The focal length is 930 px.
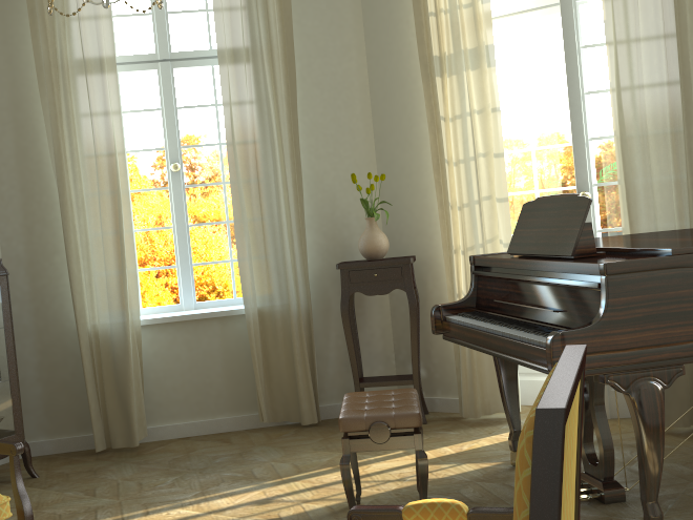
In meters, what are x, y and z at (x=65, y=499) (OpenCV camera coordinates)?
(-1.58, 1.35, 5.16)

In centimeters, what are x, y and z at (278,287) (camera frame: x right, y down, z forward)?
(-47, 19, 647)

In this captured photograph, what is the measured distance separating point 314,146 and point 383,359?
162 cm

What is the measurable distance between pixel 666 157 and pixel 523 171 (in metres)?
1.15

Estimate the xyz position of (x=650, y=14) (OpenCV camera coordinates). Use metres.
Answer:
(1.75, -1.42, 5.53)

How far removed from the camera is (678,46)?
545cm

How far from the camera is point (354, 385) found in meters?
6.40

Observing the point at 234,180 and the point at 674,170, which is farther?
the point at 234,180

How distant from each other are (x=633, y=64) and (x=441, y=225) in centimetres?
157

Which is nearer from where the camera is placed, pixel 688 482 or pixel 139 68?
pixel 688 482

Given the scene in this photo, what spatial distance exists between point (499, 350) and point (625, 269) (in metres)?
0.80

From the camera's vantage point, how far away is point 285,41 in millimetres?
6461

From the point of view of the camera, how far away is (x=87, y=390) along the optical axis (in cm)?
612

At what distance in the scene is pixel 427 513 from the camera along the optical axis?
7.47 ft

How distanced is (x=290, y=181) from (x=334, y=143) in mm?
476

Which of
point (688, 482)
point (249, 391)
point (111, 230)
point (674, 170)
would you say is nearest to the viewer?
point (688, 482)

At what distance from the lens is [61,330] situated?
6.31 m

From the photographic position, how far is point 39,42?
6066 mm

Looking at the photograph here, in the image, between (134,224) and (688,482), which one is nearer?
(688,482)

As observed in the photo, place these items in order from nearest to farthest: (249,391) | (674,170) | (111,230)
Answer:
(674,170) → (111,230) → (249,391)

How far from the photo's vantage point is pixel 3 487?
5.51m

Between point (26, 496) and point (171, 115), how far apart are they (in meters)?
3.82

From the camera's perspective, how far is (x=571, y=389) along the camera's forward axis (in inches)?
66.0
